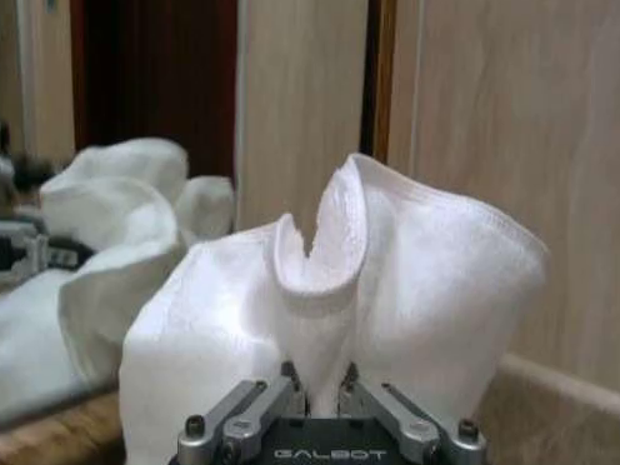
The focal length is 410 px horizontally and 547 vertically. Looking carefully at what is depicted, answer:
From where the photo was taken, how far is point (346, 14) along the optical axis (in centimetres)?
57.4

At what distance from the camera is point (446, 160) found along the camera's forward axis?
509 millimetres

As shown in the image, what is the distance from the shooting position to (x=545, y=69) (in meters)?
0.441

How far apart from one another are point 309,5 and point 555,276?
0.422m

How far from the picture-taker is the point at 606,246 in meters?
0.412

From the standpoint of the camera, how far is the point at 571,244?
430 mm

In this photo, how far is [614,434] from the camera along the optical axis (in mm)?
401

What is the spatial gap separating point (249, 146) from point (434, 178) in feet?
1.025

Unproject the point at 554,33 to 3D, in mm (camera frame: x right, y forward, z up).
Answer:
(255, 435, 156)

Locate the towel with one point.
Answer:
(418, 273)

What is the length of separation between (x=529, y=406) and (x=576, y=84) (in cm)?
25.7

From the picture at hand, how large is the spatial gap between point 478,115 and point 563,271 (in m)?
0.159

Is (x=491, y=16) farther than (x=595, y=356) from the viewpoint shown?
Yes

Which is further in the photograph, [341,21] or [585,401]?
[341,21]

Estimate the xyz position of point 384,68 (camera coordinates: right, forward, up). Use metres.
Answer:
(0.077, 0.425, 0.127)

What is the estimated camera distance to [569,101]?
0.429m

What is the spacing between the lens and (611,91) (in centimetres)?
40.7
